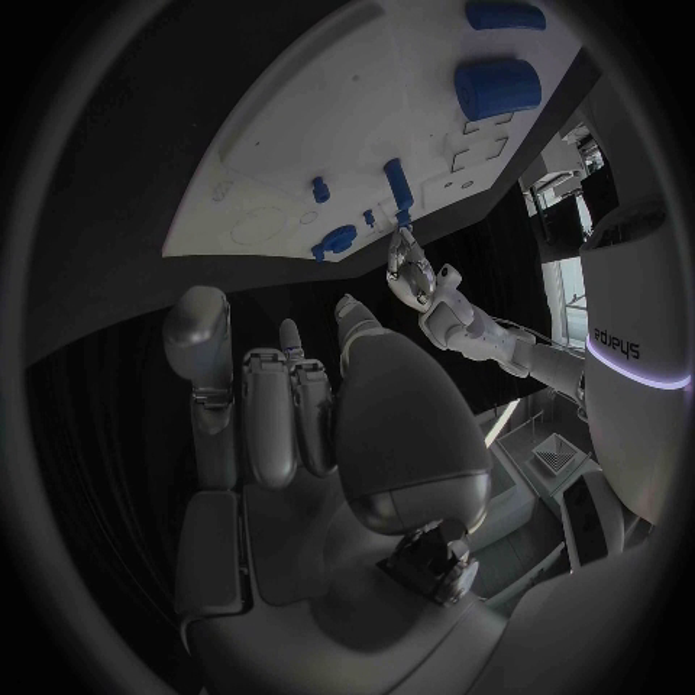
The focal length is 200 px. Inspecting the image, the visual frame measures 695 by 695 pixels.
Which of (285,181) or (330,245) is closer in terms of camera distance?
(285,181)

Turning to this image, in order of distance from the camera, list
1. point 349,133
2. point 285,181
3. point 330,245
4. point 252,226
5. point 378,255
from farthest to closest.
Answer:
point 378,255 > point 330,245 > point 252,226 > point 285,181 > point 349,133

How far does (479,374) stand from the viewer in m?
1.238

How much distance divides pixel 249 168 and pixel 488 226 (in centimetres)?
167.7

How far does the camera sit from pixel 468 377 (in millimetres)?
1272

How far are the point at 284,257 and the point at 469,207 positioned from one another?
1.591 ft

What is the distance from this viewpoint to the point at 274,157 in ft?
0.315

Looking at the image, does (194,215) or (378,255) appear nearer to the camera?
(194,215)

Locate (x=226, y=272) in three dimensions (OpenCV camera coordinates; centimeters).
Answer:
(-17.5, -8.9, 25.2)

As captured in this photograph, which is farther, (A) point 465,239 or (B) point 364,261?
(A) point 465,239

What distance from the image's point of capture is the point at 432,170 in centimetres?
19.7

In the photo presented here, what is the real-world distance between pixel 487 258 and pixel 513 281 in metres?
0.255

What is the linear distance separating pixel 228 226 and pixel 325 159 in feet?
0.356

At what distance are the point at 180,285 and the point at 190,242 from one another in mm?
98

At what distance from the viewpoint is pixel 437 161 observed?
0.180 m

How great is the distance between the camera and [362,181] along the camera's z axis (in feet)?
0.535

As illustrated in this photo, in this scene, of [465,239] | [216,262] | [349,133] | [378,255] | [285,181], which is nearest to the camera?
[349,133]

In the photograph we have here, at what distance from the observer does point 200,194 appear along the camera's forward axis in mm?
103

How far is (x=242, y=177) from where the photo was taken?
113 mm

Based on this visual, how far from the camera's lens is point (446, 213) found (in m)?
0.411

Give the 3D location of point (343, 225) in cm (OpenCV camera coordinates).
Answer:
(0.1, -15.2, 28.1)

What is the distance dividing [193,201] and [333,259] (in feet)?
1.178

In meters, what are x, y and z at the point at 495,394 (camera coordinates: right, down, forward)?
(1.181, 0.297, 1.215)
